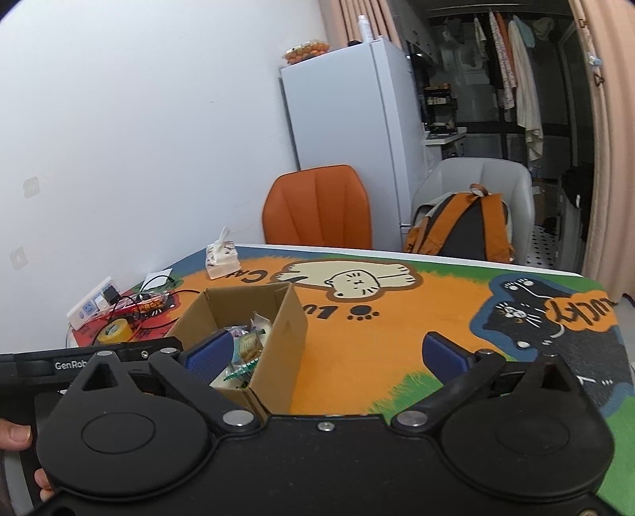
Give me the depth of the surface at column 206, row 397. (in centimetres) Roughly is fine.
6 cm
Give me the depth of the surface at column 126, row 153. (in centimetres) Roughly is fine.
75 cm
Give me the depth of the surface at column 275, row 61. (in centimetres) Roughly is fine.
122 cm
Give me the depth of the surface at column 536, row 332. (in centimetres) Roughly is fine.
35 cm
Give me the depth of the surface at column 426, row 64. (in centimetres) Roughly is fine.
202 cm
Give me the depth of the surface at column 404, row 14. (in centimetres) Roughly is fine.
158 cm
